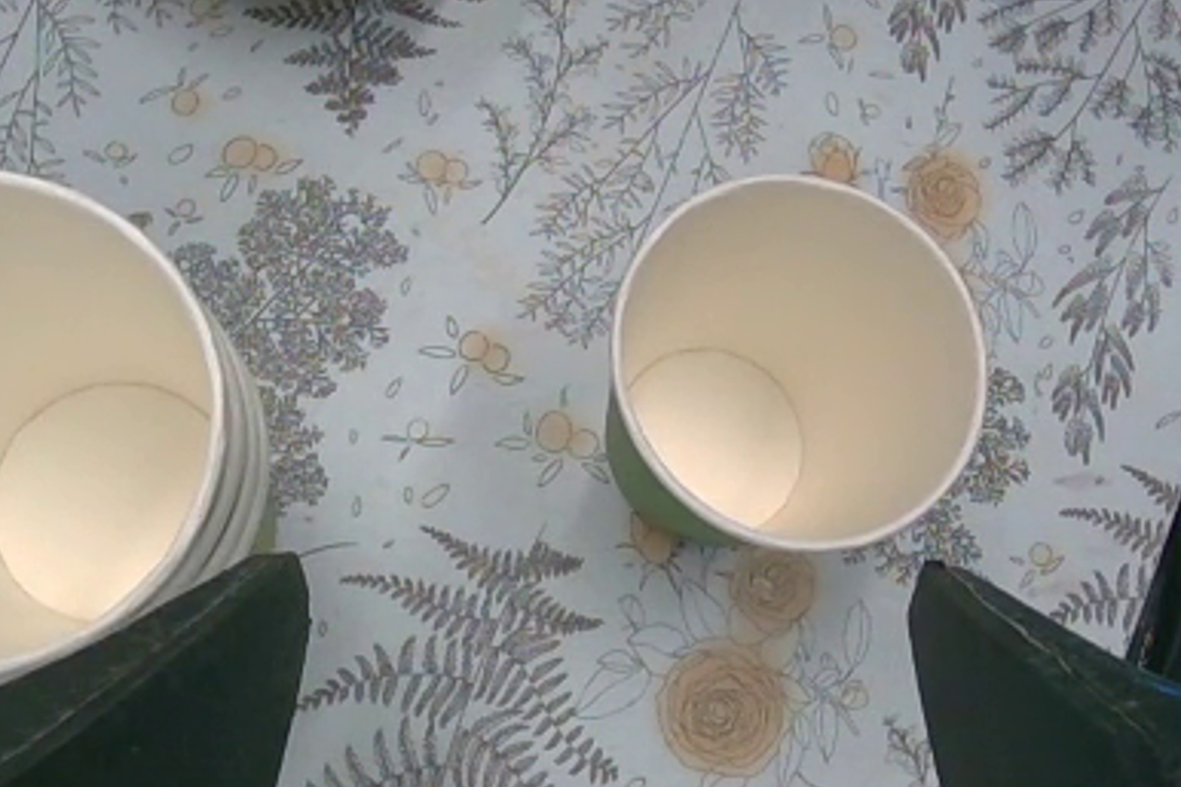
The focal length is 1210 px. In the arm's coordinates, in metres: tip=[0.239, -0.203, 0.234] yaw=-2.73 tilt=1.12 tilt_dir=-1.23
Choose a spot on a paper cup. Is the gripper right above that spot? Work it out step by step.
Paper cup: at (803, 365)
Spot straight below the gripper: (511, 675)
Gap right in the image ~ 0.085 m
Gap up in the image ~ 0.093 m
Image right, in the arm's axes = (cos(yaw), sin(yaw)) = (cos(-2.73), sin(-2.73)) = (-0.916, -0.400)
Image up, in the arm's axes = (-sin(yaw), cos(yaw)) = (0.400, -0.916)
Move = gap right * image right + gap up * image up = 0.085 * (-0.916, -0.400) + 0.093 * (0.400, -0.916) = (-0.041, -0.119) m
Goal = tip + move = (0.239, -0.203) + (-0.041, -0.119) = (0.198, -0.322) m
Distance to move = sqrt((-0.041)**2 + (-0.119)**2) = 0.126 m
Lined up (within 0.02 m)? 0.126 >= 0.02, so no
